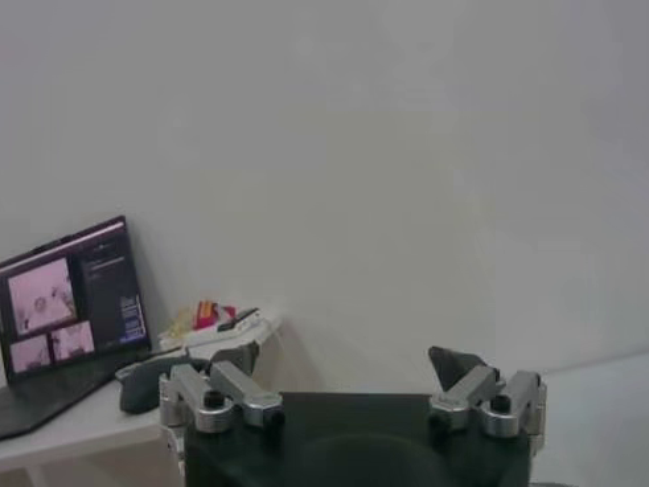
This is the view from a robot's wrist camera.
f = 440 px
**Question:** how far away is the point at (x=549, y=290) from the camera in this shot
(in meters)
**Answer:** Approximately 0.644 meters

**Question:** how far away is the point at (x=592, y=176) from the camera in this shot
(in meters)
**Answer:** Approximately 0.607 meters

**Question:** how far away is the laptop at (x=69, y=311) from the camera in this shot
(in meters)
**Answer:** Approximately 0.844 meters

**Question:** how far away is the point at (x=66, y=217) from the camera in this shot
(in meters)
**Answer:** Approximately 0.855 meters

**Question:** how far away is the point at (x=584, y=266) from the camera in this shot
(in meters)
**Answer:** Approximately 0.627 meters

